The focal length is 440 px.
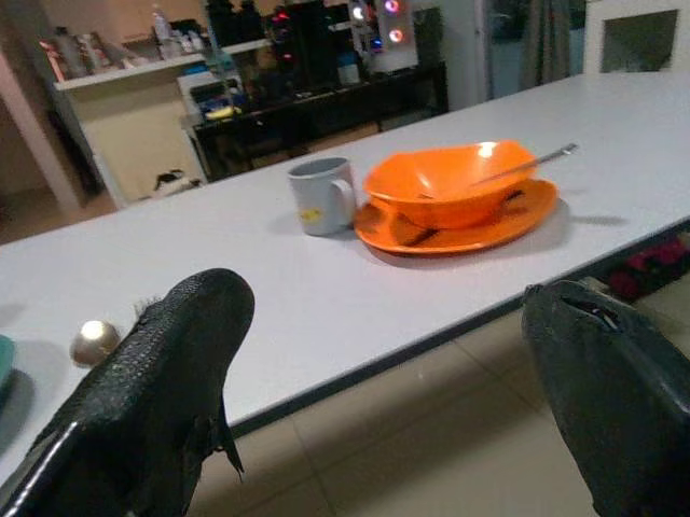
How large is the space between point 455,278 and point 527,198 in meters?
0.160

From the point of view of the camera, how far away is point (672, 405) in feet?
0.197

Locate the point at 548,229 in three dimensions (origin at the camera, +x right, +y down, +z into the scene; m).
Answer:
(0.193, -0.028, 0.426)

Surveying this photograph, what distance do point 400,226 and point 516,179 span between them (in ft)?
0.416

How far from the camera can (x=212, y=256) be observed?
53.0cm

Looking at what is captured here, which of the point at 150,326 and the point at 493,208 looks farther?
the point at 493,208

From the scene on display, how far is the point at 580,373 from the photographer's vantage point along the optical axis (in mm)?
77

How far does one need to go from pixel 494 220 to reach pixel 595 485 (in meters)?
0.407

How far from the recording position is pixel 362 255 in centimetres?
45.3

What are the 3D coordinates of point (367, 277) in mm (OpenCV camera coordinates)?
(17, 17, 416)

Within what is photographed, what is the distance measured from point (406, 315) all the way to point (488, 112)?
740 millimetres

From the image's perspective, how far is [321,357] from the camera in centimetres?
32.6

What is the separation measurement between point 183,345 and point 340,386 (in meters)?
0.249

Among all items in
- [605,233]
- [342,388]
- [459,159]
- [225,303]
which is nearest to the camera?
[225,303]

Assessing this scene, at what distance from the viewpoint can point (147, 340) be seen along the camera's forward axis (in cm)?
6.7

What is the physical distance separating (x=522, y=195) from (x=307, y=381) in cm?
32.6

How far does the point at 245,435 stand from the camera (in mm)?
292

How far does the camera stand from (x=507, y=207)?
477mm

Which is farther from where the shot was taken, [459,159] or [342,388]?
[459,159]

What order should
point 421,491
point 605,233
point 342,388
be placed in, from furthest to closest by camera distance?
point 421,491
point 605,233
point 342,388

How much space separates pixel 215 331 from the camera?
0.265ft

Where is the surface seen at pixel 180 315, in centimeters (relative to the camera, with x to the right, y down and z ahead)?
(-2.8, 0.9, 7.4)

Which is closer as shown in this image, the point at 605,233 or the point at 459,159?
the point at 605,233
